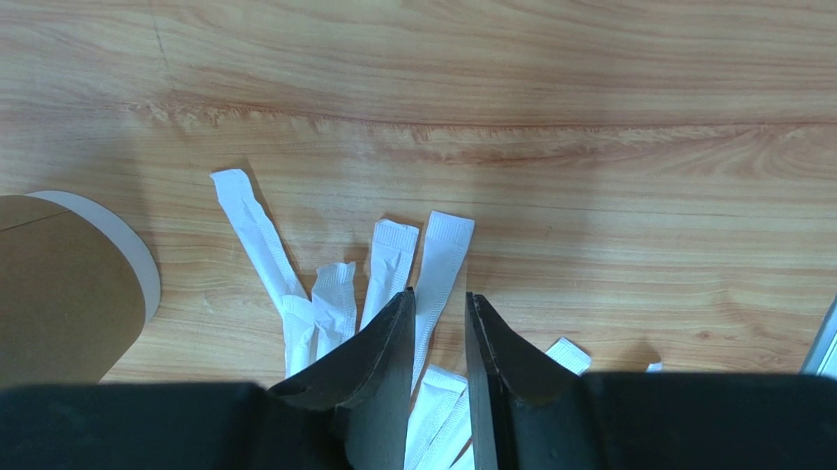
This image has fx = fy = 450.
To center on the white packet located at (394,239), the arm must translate left.
